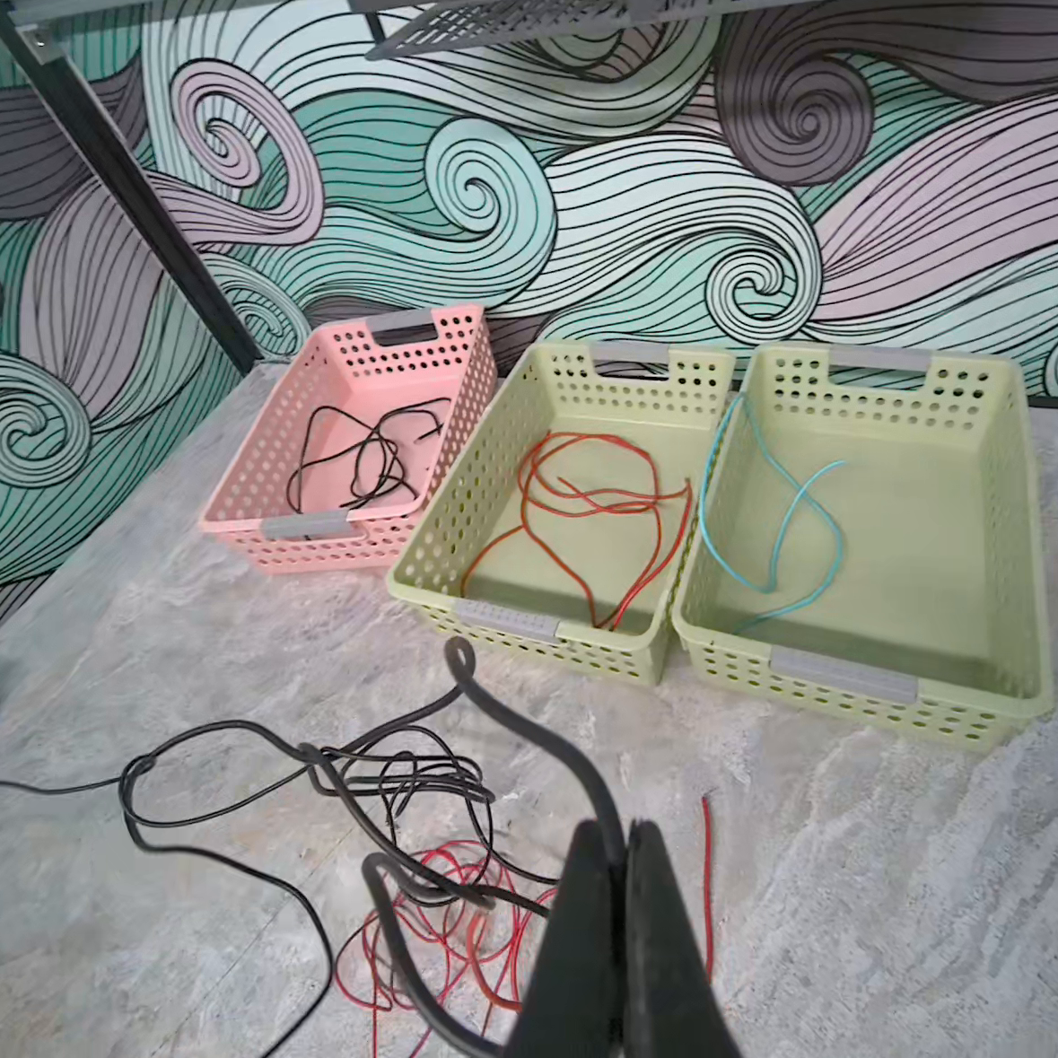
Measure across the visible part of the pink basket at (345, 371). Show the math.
Physical size ≈ 31.6 cm
Opposite edges: (276, 573), (433, 310)
Size in the image = sqrt((433 - 276)^2 + (573 - 310)^2) = 306 px
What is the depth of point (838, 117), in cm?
48.9
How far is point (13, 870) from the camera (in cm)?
44.2
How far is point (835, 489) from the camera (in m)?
0.529
